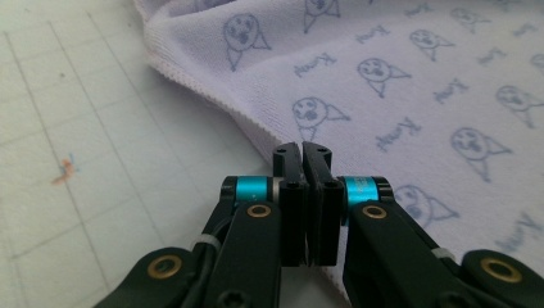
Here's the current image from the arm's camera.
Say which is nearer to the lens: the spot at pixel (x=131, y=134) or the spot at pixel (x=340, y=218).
spot at pixel (x=340, y=218)

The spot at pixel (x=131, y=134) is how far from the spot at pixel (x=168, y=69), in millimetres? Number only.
32

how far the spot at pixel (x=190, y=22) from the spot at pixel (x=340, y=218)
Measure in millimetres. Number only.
111

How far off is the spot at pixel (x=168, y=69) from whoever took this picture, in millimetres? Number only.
121

